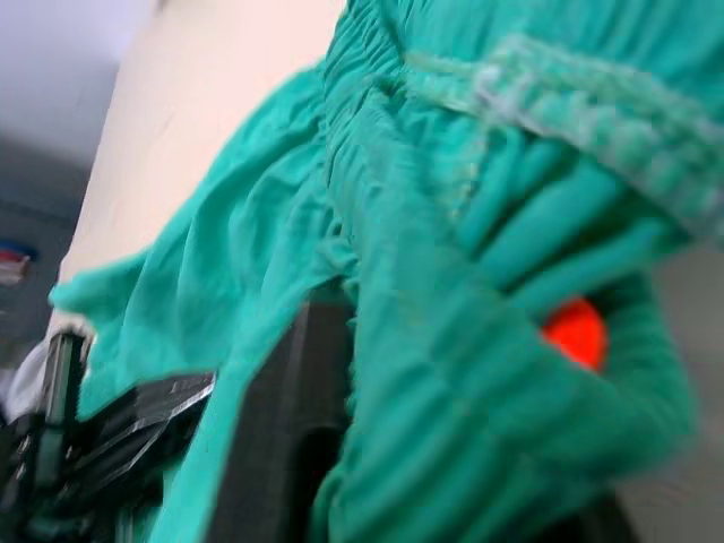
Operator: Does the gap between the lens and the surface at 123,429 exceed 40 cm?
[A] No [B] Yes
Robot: [A]
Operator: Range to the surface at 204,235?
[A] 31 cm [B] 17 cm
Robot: [B]
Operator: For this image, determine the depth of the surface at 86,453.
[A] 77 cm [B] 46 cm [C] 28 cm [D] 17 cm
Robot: [D]
